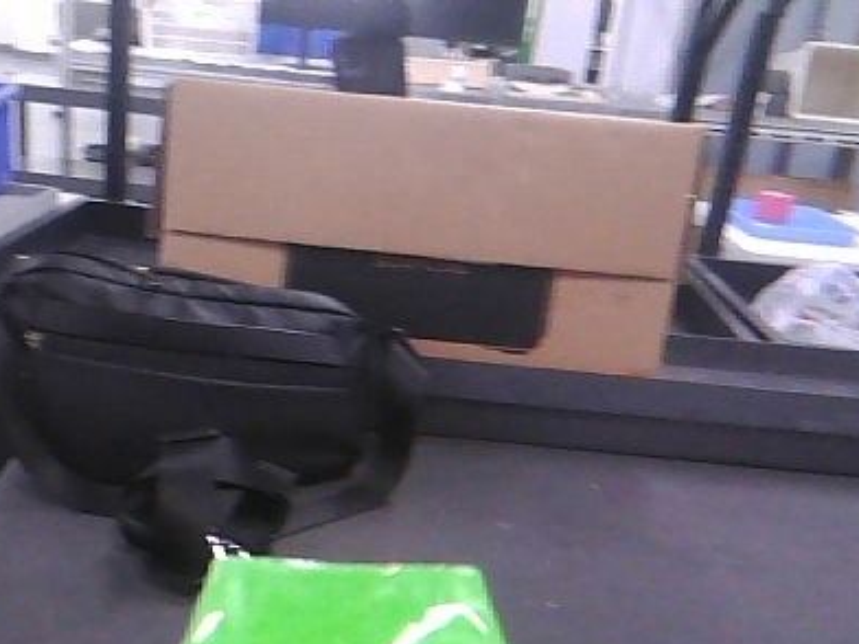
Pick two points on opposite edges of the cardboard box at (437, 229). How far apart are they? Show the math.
True size ≈ 44.6 cm
Endpoints: (162, 203), (679, 252)
Size in the image = √((679 − 162)² + (252 − 203)²) = 519 px
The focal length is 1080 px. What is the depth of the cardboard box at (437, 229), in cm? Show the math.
Distance from the camera = focal length × true size / size in the image = 1080 × 44.6 / 519 = 92.8 cm
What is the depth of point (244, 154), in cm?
91.3
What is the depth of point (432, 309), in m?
0.955
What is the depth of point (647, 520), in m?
0.869
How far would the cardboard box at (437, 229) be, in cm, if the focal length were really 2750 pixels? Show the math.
Distance from the camera = focal length × true size / size in the image = 2750 × 44.6 / 519 = 236.3 cm
